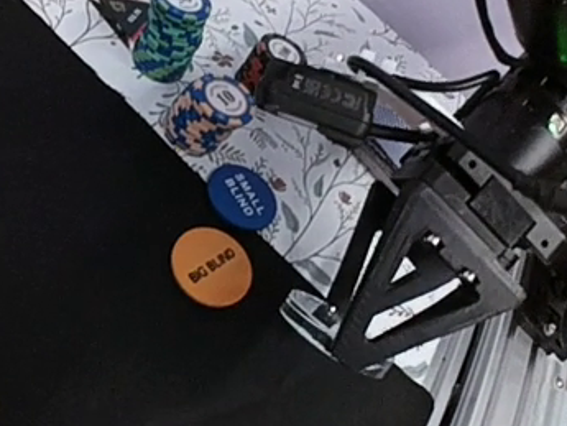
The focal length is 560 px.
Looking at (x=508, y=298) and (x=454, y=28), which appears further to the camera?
(x=454, y=28)

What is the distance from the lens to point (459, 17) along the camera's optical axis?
0.620 m

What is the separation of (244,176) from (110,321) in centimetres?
13.5

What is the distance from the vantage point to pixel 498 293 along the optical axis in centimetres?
20.8

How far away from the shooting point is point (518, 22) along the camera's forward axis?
20.9 centimetres

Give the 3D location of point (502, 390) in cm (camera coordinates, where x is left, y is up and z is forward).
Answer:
(-16.2, -13.3, 38.2)

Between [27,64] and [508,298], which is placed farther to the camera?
[27,64]

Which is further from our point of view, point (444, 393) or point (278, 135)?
point (278, 135)

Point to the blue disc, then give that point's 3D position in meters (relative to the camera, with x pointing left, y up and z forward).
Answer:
(240, 196), at (0.027, 0.010, 0.349)

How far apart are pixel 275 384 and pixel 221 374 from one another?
0.032m

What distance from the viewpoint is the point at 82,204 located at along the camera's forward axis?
290 millimetres

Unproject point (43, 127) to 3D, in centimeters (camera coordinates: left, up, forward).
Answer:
(13.9, 4.8, 30.1)

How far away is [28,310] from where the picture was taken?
244 mm

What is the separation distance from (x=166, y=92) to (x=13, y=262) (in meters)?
0.167

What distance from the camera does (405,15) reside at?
2.140 feet

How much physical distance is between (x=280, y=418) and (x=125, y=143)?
7.16 inches

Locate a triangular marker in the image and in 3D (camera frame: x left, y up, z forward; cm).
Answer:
[124, 10], at (11.7, 14.8, 38.3)

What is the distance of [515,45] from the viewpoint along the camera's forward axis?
1.965ft

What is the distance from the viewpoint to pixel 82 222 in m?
0.284
